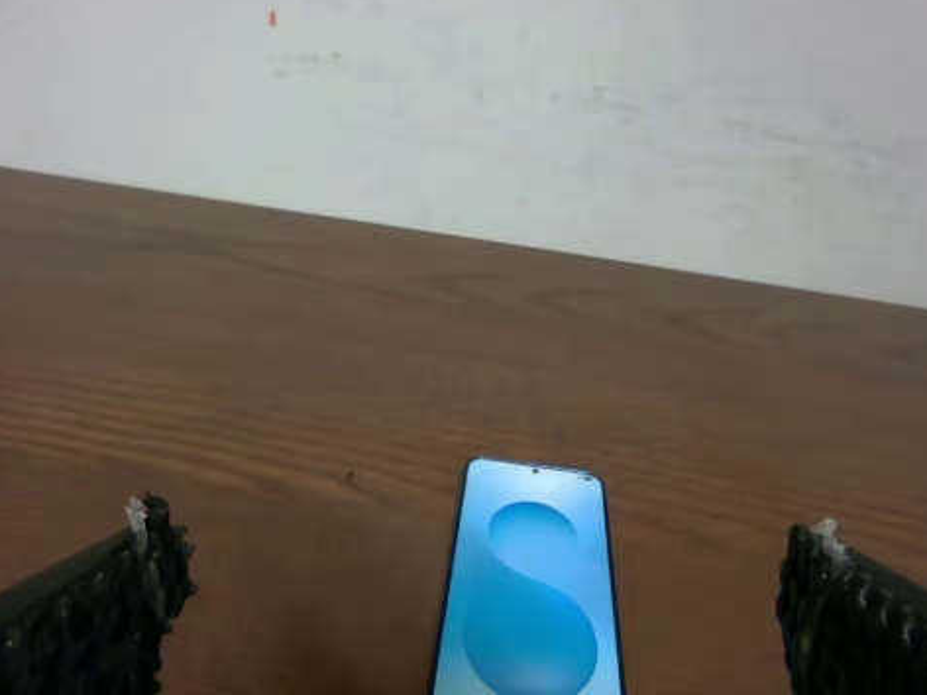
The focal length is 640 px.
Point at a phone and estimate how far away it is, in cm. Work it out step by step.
Location: (529, 617)
Opposite edges: (448, 576), (611, 576)
Span in pixels = 611 - 448 = 163 px
Actual span: about 7.4 cm
Distance from the camera = focal length * actual span / span in pixels = 640 * 7.4 / 163 = 29.1 cm
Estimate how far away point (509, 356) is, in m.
0.45
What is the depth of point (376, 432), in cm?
36.2
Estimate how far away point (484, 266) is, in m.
0.56
